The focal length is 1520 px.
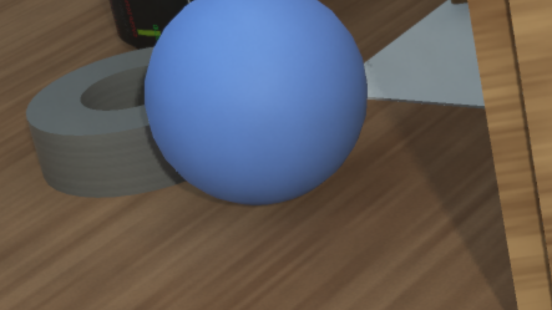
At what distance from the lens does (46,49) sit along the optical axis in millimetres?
546

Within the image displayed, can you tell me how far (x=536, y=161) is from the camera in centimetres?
29.0

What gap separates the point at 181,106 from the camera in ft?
1.201

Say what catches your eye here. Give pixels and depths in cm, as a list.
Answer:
- ball (256, 93): 35.9 cm

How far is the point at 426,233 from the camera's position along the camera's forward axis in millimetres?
362

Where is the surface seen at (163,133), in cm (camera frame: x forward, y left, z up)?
(37.5, 2.8, 0.5)

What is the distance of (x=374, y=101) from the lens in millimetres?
442

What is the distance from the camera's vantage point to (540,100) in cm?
28.4

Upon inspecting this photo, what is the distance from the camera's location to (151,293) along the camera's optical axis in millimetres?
363

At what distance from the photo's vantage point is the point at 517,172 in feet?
0.967
